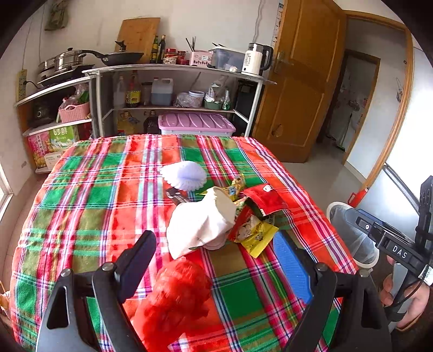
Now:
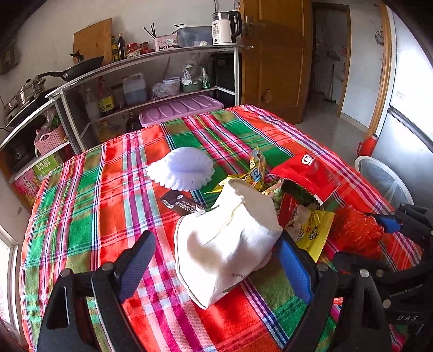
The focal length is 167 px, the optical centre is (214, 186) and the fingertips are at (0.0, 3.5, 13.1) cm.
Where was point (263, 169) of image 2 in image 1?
[239, 189]
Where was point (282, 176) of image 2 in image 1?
[247, 195]
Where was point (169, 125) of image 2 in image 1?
[184, 138]
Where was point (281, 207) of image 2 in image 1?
[241, 212]
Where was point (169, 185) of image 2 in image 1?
[173, 184]
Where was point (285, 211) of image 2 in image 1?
[242, 216]
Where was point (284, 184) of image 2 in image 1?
[247, 200]
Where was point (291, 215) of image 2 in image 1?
[246, 219]
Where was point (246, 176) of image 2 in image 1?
[225, 189]
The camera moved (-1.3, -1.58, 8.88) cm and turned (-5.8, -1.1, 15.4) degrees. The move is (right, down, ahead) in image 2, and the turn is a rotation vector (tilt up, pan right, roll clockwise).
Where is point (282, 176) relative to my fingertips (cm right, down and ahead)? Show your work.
Match in image 1: (247, 195)
Lens distortion: too large to triangulate
Depth by eye ≈ 14.4 cm
Right of the camera ≈ 6.3 cm
Down from the camera ≈ -0.9 cm
Offset = (right, down, depth) - fingertips = (6.3, -0.9, 14.4) - (0.0, 3.5, 13.1) = (6.3, -4.4, 1.3) cm
Is that point where the fingertips would close? no
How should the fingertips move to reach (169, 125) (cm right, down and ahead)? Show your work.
Match in image 1: (184, 138)
Lens distortion: small
With the camera's turn undone = (184, 138) rotated by (5.8, 1.1, -15.4) degrees = (172, 129)
Disparity in y = 129 - 125 = 4 px, too small to triangulate
Depth by eye ≈ 32.1 cm
Right of the camera ≈ -9.3 cm
Down from the camera ≈ -12.6 cm
Offset = (right, down, depth) - fingertips = (-9.3, -12.6, 32.1) - (0.0, 3.5, 13.1) = (-9.3, -16.1, 19.0) cm
Is that point where the fingertips would close? no
